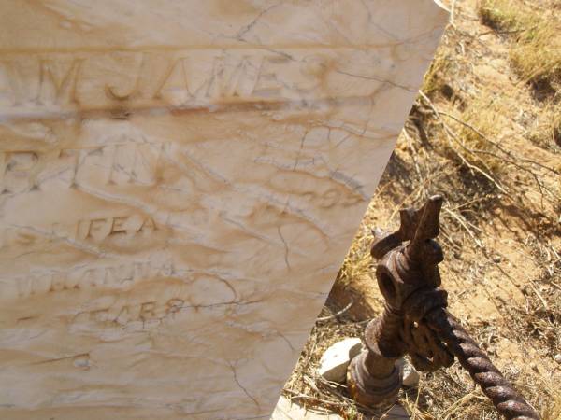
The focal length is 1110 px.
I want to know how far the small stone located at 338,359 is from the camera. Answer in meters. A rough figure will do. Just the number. 2.4
